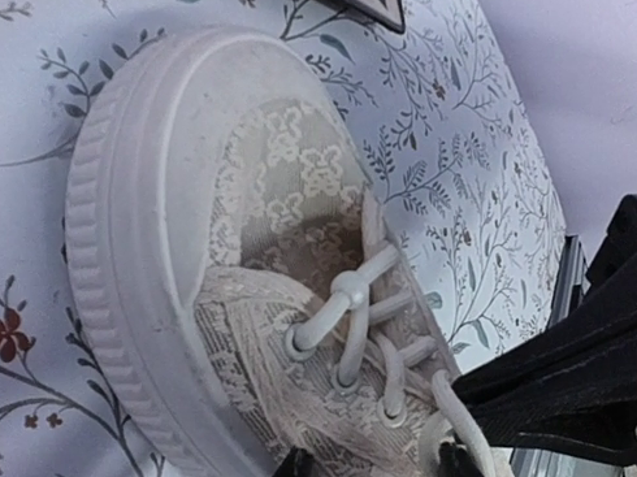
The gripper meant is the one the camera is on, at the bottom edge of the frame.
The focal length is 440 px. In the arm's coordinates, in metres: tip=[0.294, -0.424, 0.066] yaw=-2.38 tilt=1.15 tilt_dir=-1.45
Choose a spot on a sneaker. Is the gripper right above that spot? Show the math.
Sneaker: at (260, 325)
Going straight down, the gripper lands at: (358, 464)
Offset right in the image ~ -0.025 m
Offset up in the image ~ 0.032 m
Image right, in the arm's axes = (cos(yaw), sin(yaw)) = (cos(-2.38), sin(-2.38)) = (-0.724, -0.690)
Image up, in the arm's axes = (-sin(yaw), cos(yaw)) = (0.690, -0.724)
Move = offset right * image right + offset up * image up = -0.025 * (-0.724, -0.690) + 0.032 * (0.690, -0.724) = (0.040, -0.006) m
Goal = tip + move = (0.294, -0.424) + (0.040, -0.006) = (0.334, -0.430) m
Distance to move = sqrt(0.040**2 + (-0.006)**2) = 0.040 m
Lined up (within 0.02 m)? 0.040 >= 0.02, so no
